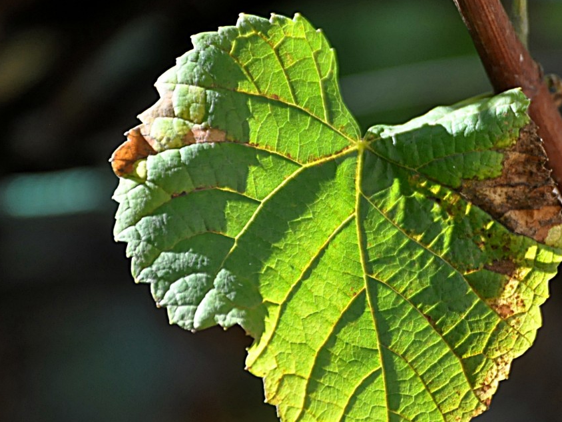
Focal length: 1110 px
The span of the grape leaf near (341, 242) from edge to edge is 7.8 cm.
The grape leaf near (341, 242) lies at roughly 19.4 cm from the camera.
